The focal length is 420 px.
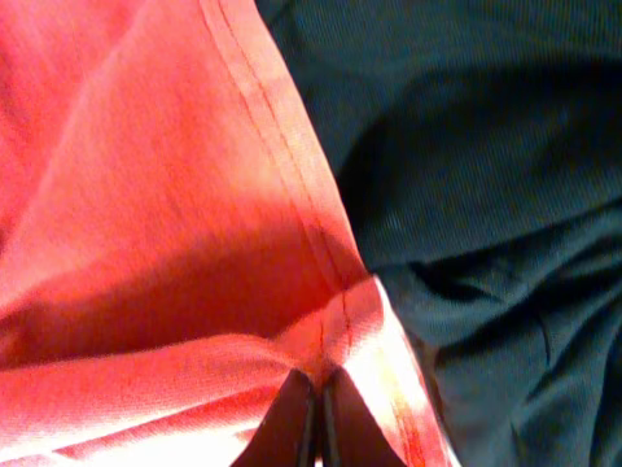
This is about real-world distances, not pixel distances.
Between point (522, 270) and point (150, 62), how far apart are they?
0.127m

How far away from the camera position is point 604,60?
105 mm

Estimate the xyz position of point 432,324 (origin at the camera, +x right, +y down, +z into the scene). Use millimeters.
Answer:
(38, 29, 132)

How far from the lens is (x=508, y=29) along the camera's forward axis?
113mm

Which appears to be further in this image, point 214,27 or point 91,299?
point 91,299

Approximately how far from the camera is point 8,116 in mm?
144

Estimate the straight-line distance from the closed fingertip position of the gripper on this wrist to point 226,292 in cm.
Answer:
5.2

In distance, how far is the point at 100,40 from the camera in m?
0.134

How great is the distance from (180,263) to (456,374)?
9.7 cm

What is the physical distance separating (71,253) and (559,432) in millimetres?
179

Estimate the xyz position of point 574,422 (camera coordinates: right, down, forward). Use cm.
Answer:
(9.1, 6.5, 14.2)

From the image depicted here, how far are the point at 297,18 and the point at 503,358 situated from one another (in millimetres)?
119

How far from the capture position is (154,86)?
0.419 feet

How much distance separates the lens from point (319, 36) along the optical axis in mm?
118

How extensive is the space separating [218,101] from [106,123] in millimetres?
38

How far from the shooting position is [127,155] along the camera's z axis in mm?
132

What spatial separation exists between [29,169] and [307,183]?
0.328 ft

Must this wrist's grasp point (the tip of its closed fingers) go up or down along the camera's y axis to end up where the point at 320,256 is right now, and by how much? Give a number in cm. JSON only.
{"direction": "up", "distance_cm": 2.8}

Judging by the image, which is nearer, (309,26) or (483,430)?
(309,26)

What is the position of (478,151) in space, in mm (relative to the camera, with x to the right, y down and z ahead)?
(44, -22, 109)

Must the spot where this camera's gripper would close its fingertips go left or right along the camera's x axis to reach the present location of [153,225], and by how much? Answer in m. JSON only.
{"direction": "left", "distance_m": 0.052}

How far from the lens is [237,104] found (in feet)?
0.400

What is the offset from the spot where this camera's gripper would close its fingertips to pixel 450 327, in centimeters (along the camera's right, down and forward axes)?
(4.3, -0.5, 3.7)

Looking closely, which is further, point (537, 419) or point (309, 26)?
point (537, 419)

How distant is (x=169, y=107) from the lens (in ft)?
0.419
